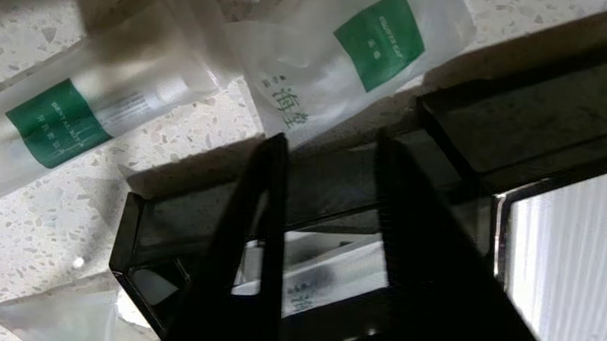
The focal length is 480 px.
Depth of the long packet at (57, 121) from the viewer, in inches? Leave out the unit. 6.7
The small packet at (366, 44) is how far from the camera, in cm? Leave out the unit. 17.1
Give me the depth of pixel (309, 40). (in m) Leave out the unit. 0.169
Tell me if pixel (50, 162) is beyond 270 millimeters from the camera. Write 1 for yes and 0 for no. 0
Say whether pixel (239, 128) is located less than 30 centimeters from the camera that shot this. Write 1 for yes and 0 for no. 1
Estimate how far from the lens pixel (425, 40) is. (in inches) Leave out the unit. 7.0
